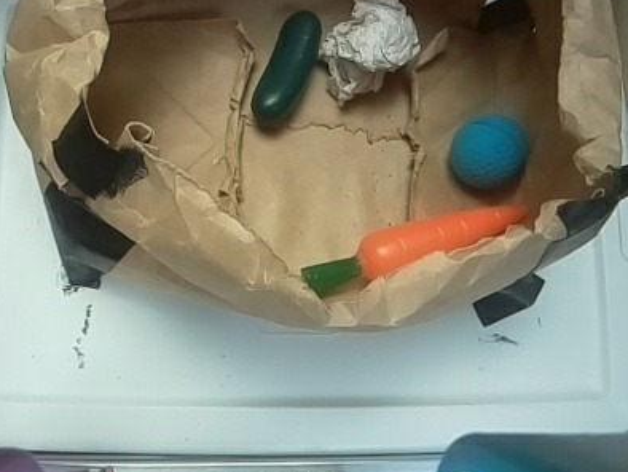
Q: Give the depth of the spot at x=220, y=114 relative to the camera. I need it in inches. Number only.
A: 12.2
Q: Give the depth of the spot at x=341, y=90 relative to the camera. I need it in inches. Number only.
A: 12.5
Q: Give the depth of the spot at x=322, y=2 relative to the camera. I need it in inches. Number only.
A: 13.1
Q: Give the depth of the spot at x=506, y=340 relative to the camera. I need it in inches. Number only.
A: 12.2
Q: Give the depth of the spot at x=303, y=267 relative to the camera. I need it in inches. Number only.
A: 11.9
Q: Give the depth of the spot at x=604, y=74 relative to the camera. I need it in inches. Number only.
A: 8.9
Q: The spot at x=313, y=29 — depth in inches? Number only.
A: 12.5
